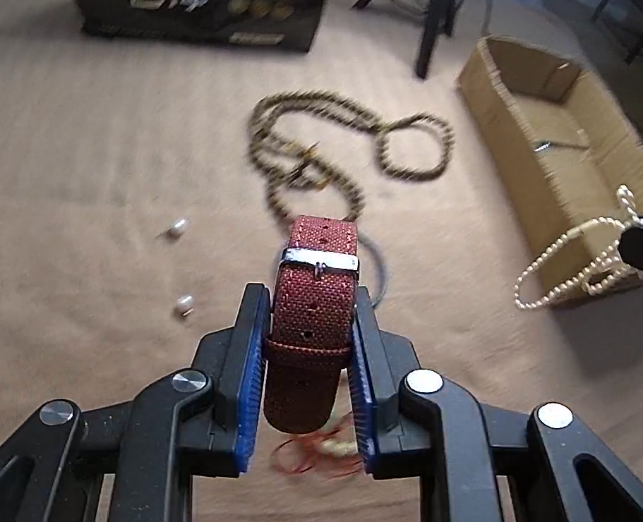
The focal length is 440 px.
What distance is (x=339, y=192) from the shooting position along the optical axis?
311 mm

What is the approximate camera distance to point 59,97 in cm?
28.9

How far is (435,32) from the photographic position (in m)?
0.387

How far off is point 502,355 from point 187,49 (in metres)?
0.363

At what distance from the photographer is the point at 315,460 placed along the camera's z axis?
22.5cm

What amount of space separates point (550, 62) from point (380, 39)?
7.70 inches

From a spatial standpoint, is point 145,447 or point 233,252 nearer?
point 145,447

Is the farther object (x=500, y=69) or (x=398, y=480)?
(x=500, y=69)

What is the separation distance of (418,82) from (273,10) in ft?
0.528

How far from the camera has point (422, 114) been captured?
1.180 feet

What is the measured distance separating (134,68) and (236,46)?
9.9 cm

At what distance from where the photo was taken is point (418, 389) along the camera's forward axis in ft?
0.267

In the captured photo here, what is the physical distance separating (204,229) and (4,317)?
143mm

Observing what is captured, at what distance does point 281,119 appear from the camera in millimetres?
332

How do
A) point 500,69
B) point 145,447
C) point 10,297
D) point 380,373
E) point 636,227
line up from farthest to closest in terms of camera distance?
point 500,69 > point 10,297 > point 636,227 > point 380,373 > point 145,447

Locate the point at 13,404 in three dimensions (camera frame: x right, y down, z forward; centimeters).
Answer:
(-17.0, 9.0, 19.2)

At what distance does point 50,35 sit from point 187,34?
0.468 ft

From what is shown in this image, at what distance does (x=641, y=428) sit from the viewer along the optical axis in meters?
0.276

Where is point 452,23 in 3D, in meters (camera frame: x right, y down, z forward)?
(0.162, -0.279, 0.451)

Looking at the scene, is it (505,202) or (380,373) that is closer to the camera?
(380,373)

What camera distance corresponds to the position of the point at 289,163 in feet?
1.029

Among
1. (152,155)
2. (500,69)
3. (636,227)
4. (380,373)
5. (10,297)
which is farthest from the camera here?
(500,69)

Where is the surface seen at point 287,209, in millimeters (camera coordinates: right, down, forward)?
(-23, -34, 289)
